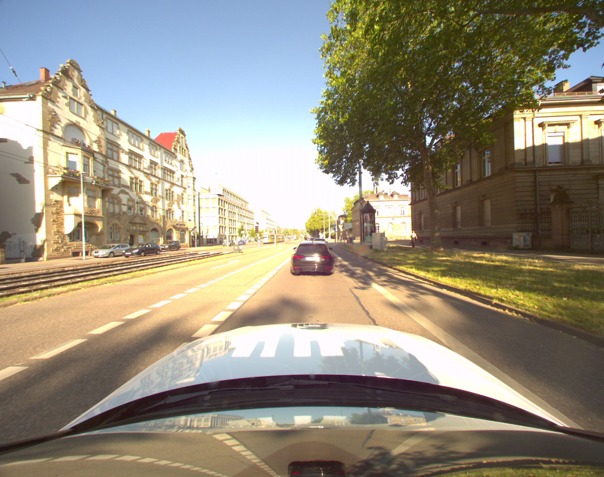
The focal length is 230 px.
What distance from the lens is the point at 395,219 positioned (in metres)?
57.9

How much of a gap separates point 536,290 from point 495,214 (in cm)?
1492

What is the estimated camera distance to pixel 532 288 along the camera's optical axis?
5.42m

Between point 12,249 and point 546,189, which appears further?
point 12,249

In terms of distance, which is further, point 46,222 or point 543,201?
point 46,222

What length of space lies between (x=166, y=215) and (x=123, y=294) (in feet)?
136

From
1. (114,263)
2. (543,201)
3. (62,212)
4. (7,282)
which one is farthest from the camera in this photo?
(62,212)

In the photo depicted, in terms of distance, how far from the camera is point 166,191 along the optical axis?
41.9 meters

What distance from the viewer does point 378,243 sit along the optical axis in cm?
2074

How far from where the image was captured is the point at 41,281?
9.95m

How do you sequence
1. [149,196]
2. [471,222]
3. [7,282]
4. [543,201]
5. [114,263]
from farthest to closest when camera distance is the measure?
[149,196] > [471,222] > [114,263] > [543,201] > [7,282]

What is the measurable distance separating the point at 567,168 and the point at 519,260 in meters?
11.3

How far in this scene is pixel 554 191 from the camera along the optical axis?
606 inches

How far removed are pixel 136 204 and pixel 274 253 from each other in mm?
26461

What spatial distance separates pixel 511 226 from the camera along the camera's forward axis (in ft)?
51.3

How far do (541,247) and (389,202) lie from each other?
45946 millimetres

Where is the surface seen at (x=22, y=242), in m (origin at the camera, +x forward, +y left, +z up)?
(22.27, 27.96, -0.49)

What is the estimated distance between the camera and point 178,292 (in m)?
6.47

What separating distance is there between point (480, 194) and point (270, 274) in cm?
1866

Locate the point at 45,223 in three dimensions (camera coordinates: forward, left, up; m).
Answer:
(22.25, 25.67, 1.31)

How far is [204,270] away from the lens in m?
10.8

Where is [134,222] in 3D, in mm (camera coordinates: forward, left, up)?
(33728, 25623, 2190)

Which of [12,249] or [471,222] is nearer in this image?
[471,222]
